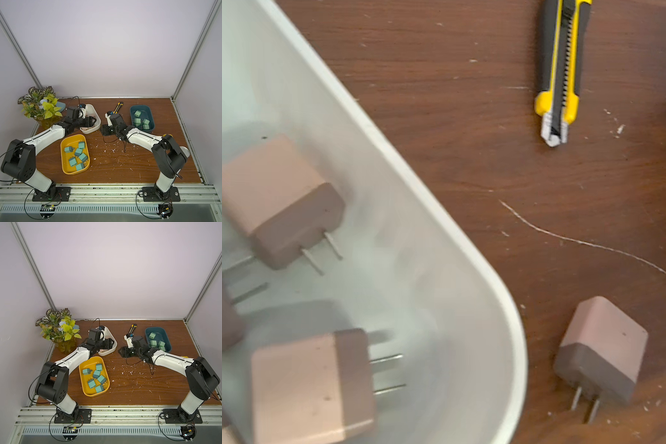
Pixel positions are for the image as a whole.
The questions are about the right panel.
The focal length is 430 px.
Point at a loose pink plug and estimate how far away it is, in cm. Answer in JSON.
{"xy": [604, 352], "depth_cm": 23.5}
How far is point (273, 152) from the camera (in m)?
0.200
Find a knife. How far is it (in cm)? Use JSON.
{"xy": [562, 50], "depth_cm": 32.2}
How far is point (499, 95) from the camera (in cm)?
30.2
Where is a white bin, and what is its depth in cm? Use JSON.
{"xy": [454, 275], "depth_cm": 19.1}
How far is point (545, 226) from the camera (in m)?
0.281
